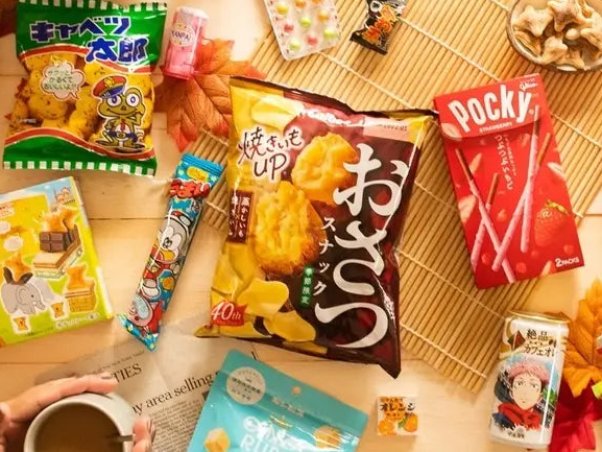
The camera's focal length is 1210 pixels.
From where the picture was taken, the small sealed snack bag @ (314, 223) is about 90 cm away.
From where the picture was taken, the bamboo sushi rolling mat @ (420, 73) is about 96 cm away.
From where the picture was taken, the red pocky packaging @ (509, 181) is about 92 cm away.
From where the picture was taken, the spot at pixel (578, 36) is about 93 cm away.
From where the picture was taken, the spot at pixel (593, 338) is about 95 cm away.
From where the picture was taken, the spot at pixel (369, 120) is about 92 cm away.
